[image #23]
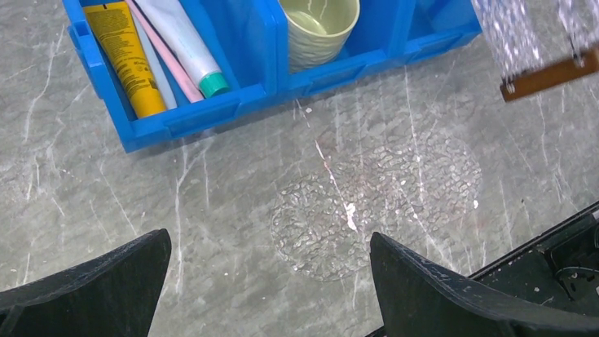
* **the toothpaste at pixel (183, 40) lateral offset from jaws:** 9.9 cm left
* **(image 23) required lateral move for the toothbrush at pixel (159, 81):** left
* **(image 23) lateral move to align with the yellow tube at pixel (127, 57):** 14.8 cm left
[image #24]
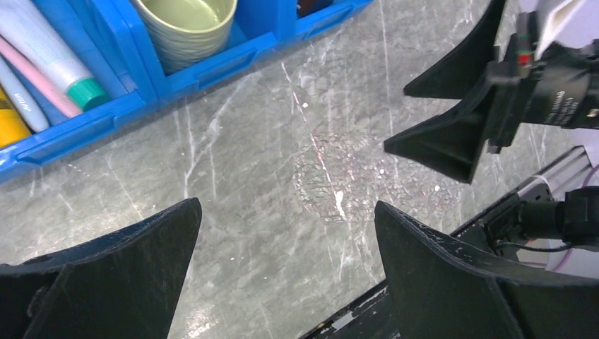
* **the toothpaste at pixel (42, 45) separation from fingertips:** 27.7 cm
